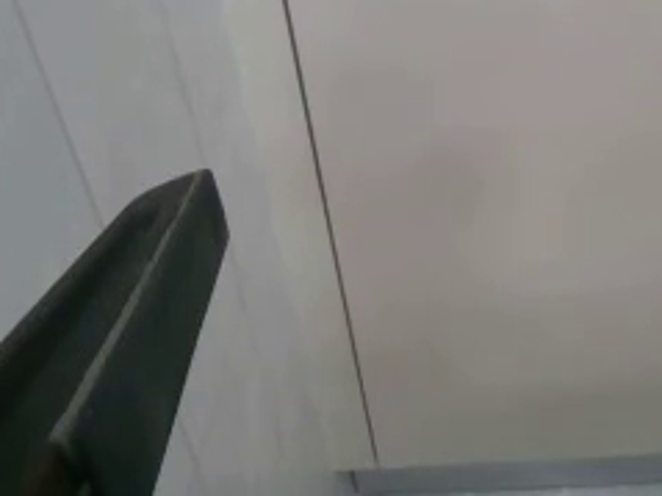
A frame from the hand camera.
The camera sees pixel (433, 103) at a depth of 538 millimeters.
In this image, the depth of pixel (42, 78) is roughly 298 millimeters.
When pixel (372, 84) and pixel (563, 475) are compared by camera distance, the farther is pixel (563, 475).
